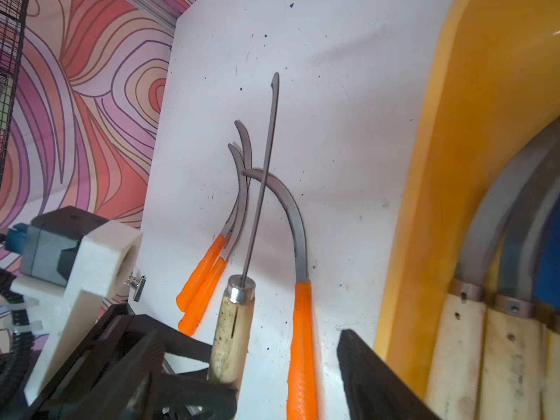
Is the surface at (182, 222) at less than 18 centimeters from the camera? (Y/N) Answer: N
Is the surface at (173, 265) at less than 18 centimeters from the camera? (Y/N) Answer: N
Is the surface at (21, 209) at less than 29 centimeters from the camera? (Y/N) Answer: N
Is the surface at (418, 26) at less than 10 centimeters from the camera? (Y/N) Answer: N
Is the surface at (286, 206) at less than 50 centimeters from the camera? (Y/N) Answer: Y
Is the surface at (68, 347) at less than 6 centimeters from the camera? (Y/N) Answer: N
